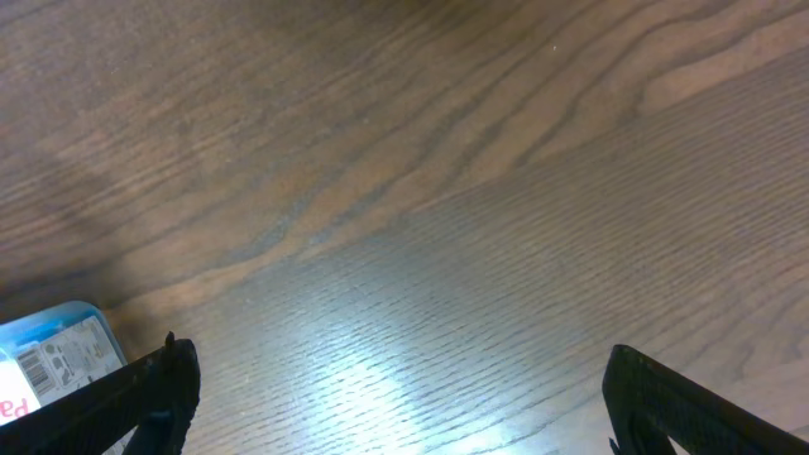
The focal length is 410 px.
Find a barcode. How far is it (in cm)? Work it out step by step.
Pixel: (29, 360)
Edges: (25, 352), (46, 391)
Apparent size = √((46 - 25)² + (391 - 352)²) = 44 px
Physical size ≈ 2.3 cm
Depth = focal length · physical size / apparent size = 410 · 2.3 / 44 = 21.4 cm
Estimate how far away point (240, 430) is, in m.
0.270
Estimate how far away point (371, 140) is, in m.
0.243
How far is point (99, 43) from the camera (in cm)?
23.9
